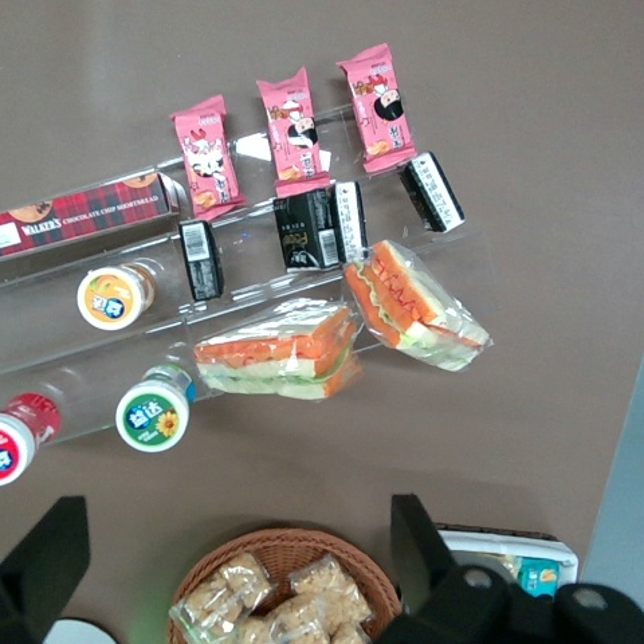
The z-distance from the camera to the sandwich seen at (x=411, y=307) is 38.6cm.
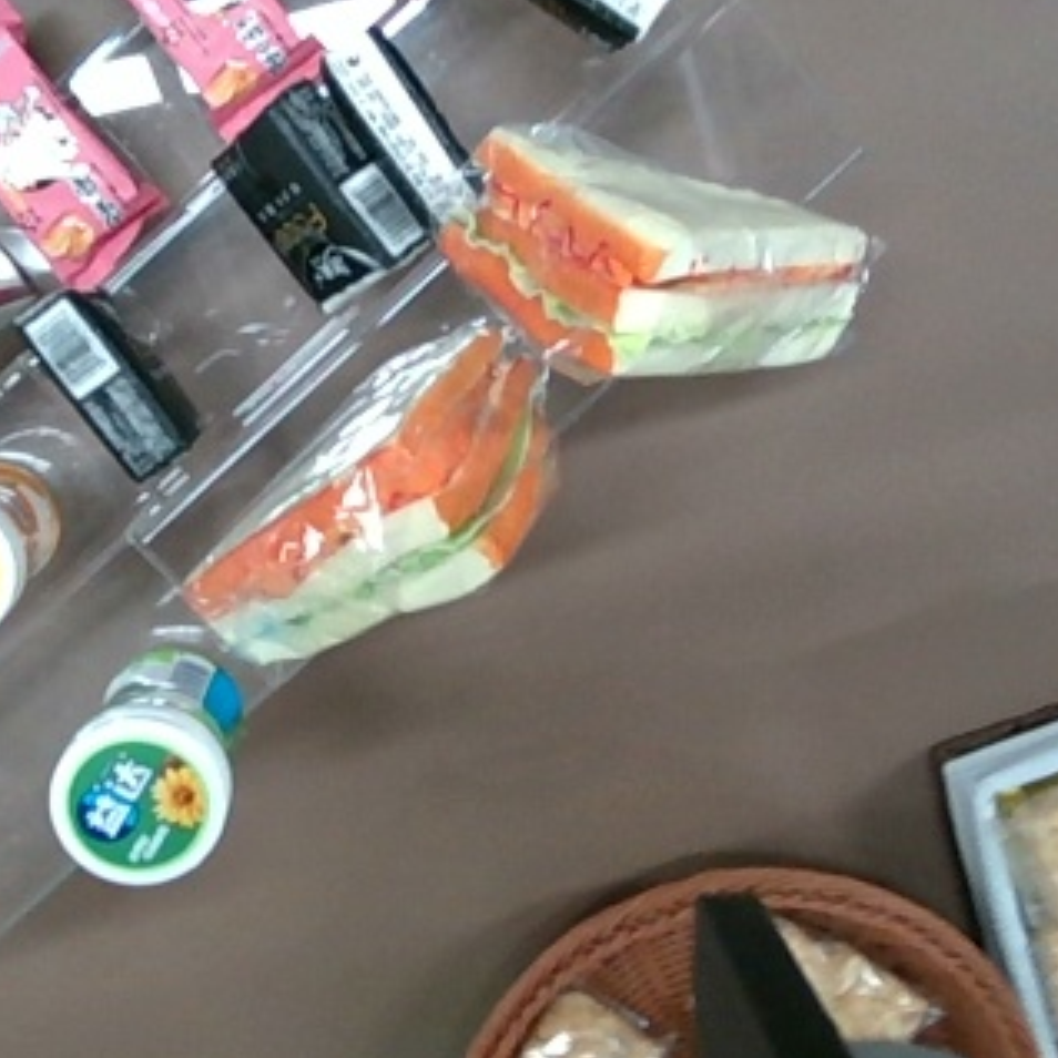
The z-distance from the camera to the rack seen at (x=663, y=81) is 59.4cm.
